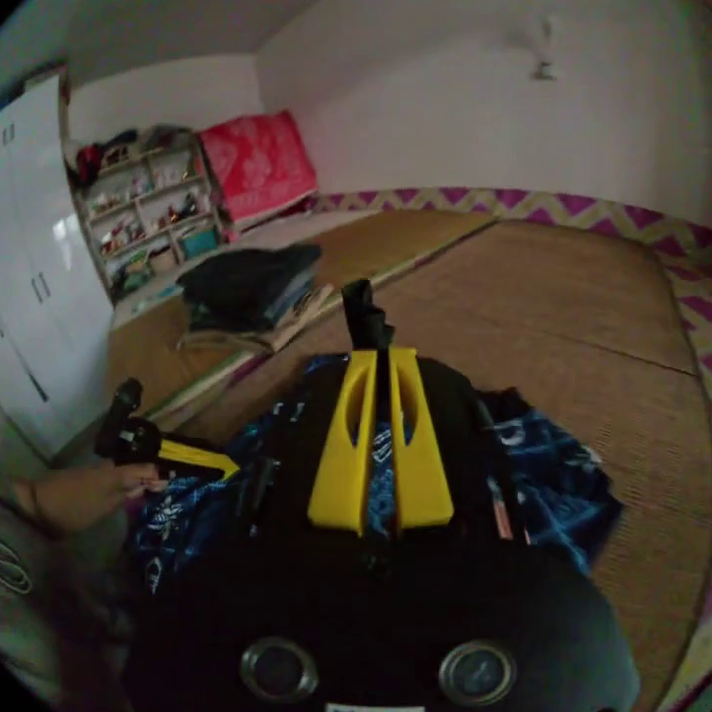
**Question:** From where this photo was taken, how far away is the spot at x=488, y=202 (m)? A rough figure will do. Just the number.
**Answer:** 1.77

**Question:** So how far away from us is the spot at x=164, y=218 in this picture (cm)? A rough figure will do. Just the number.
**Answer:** 253

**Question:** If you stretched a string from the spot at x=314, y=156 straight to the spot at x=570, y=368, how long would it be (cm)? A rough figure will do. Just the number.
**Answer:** 338

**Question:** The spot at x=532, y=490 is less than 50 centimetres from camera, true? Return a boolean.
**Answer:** true

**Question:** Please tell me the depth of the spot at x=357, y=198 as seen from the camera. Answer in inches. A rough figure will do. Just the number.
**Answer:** 105

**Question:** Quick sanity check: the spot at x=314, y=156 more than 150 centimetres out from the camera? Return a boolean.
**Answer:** true

